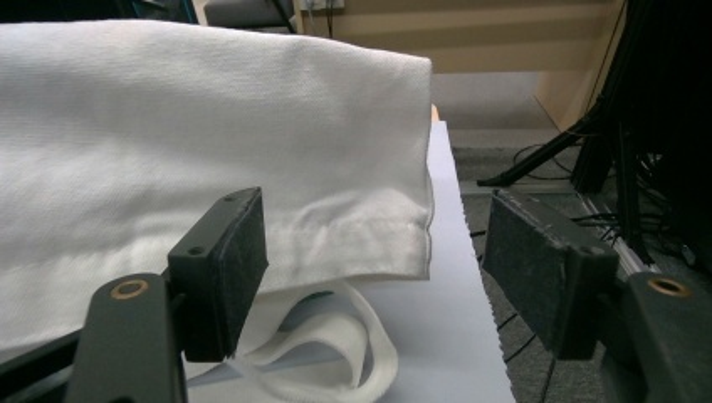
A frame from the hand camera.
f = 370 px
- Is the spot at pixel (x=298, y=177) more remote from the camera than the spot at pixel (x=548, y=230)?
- Yes.
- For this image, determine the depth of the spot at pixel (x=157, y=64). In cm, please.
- 13.5cm.
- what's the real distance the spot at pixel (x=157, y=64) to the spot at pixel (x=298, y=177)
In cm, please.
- 7.0cm.
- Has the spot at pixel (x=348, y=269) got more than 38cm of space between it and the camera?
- No.
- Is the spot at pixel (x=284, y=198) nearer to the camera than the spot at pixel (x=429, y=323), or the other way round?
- The spot at pixel (x=284, y=198).
